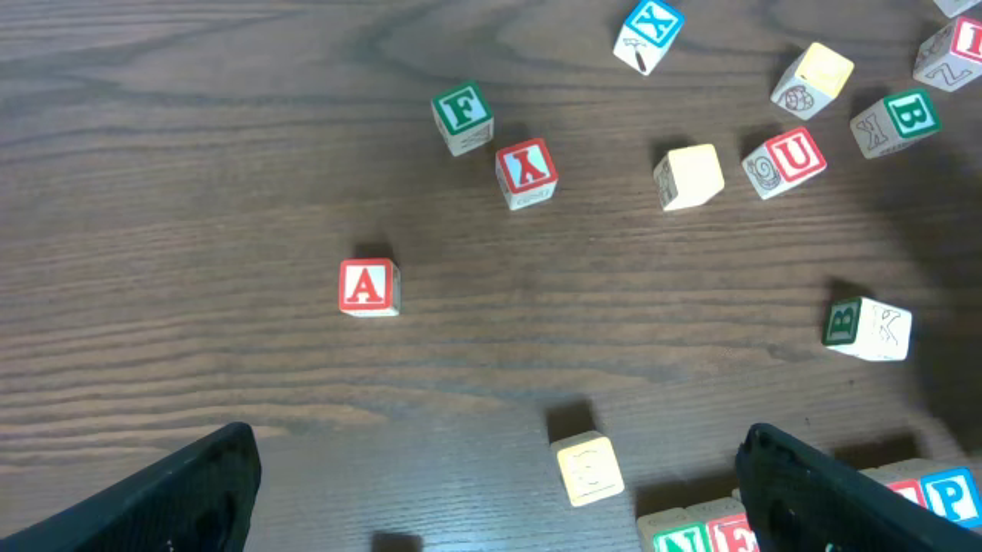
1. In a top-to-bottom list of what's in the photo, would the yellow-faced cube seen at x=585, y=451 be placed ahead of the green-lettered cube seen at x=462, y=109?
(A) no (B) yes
(A)
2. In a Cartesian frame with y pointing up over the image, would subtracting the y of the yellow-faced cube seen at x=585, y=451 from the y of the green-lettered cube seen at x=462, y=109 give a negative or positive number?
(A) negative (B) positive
(B)
